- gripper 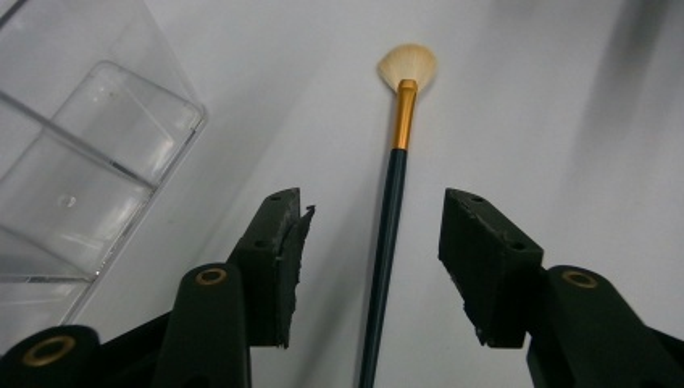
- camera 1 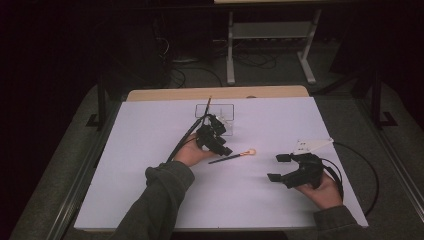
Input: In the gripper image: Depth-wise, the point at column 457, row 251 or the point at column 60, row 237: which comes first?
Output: point at column 457, row 251
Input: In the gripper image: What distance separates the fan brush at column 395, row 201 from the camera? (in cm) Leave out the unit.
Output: 15.1
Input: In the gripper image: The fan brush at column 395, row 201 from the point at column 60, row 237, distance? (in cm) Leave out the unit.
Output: 13.4
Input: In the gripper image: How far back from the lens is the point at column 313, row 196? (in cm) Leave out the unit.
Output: 15.5
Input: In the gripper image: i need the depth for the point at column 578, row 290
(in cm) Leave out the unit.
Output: 6.4
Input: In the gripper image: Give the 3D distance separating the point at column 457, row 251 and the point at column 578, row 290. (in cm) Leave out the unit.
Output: 3.1
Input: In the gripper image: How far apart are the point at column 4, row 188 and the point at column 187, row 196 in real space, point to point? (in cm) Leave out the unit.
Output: 6.3
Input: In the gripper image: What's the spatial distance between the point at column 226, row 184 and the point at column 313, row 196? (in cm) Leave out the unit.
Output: 3.8
